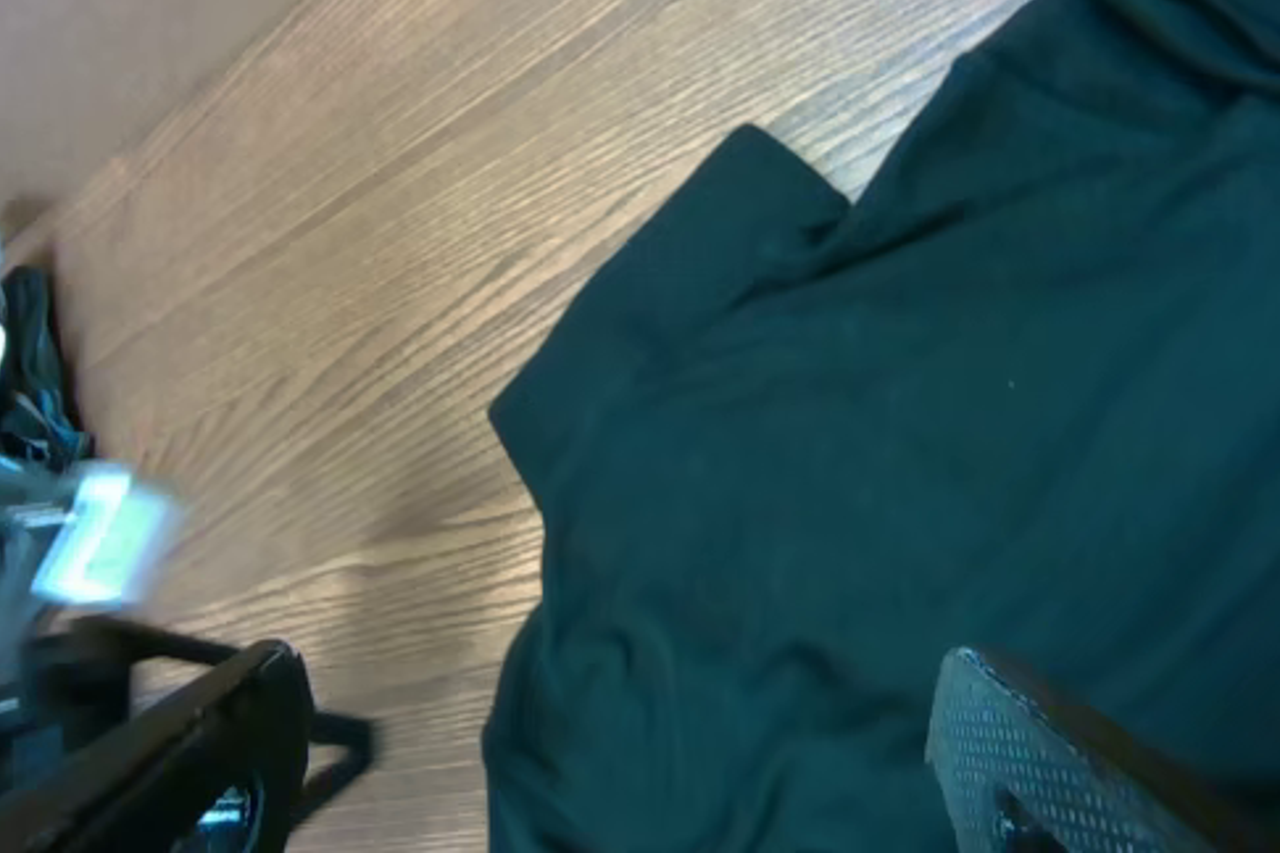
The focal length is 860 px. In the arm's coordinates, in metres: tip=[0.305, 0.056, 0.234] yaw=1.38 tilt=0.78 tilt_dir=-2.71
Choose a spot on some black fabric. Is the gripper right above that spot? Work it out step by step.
Black fabric: at (1028, 409)
Going straight down, the gripper lands at: (967, 582)
Error right in the image ≈ 0.024 m
Error up in the image ≈ 0.061 m
Image right, in the arm's axes = (cos(yaw), sin(yaw)) = (cos(1.38), sin(1.38)) = (0.190, 0.982)
Image up, in the arm's axes = (-sin(yaw), cos(yaw)) = (-0.982, 0.190)
Move = error right × image right + error up × image up = 0.024 × (0.190, 0.982) + 0.061 × (-0.982, 0.190) = (-0.055, 0.035) m
Target = tip + move = (0.305, 0.056) + (-0.055, 0.035) = (0.250, 0.091) m
Length of the move = √((-0.055)² + 0.035²) = 0.065 m
Lined up (within 0.02 m)? 0.065 ≥ 0.02, so no
